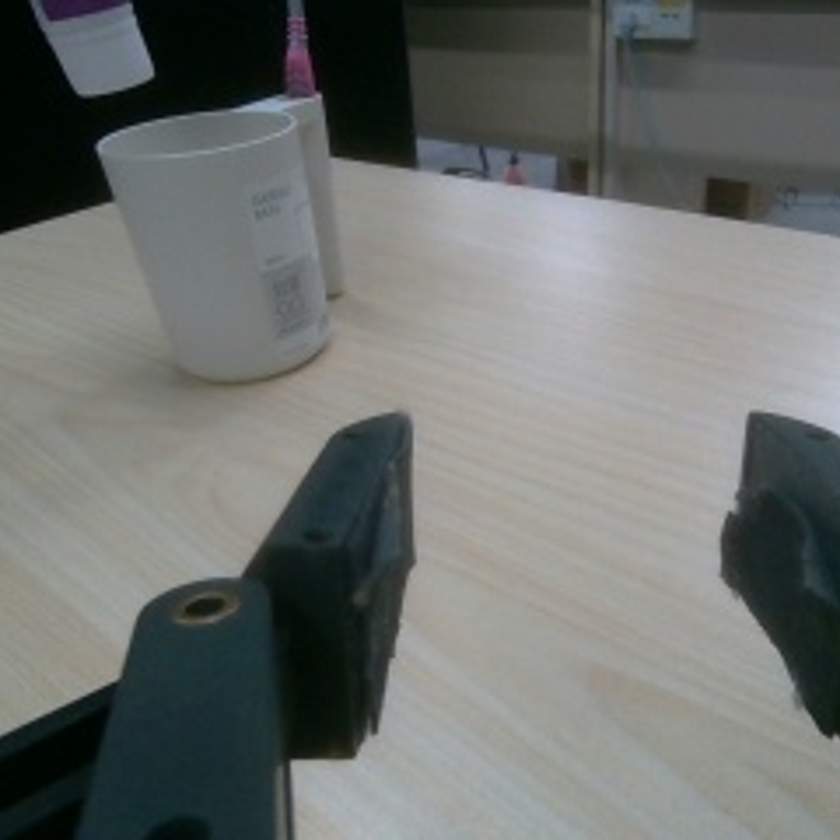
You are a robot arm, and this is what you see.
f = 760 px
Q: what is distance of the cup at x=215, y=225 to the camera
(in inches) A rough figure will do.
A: 11 in, roughly.
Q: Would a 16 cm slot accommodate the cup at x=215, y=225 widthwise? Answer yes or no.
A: Yes.
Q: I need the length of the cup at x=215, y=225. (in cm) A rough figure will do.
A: It's 12 cm long.
